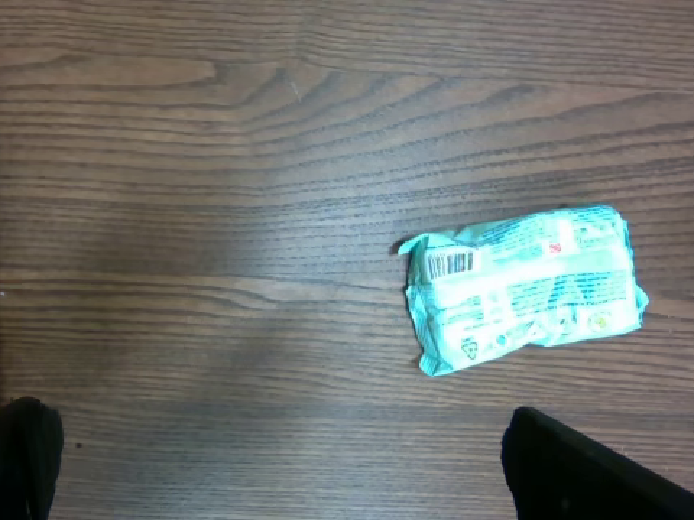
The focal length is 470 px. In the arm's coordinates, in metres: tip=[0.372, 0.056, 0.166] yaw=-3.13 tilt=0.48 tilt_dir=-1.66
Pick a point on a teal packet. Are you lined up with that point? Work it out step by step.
Teal packet: at (522, 280)
Where the gripper would land: (261, 328)
Gap right in the image ≈ 0.138 m
Gap up in the image ≈ 0.027 m
Image right, in the arm's axes = (cos(yaw), sin(yaw)) = (cos(-3.13), sin(-3.13)) = (-1.000, -0.012)
Image up, in the arm's axes = (-sin(yaw), cos(yaw)) = (0.012, -1.000)
Move = gap right × image right + gap up × image up = 0.138 × (-1.000, -0.012) + 0.027 × (0.012, -1.000) = (-0.138, -0.029) m
Target = tip + move = (0.372, 0.056) + (-0.138, -0.029) = (0.234, 0.027) m
Distance to move = √((-0.138)² + (-0.029)²) = 0.141 m
Lined up (within 0.02 m)? 0.141 ≥ 0.02, so no
